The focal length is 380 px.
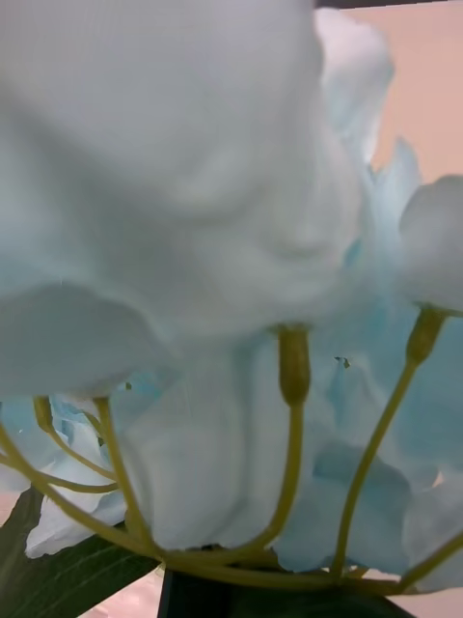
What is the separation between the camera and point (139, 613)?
0.33 meters

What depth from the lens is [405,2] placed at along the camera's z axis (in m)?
0.29

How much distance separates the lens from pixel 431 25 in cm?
28.4

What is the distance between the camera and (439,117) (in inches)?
11.25

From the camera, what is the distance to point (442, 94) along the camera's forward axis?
285 mm

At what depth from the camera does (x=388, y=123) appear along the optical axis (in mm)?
292

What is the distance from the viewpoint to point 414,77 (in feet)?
0.94

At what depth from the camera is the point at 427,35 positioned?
0.28 meters

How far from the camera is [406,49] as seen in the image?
0.942ft
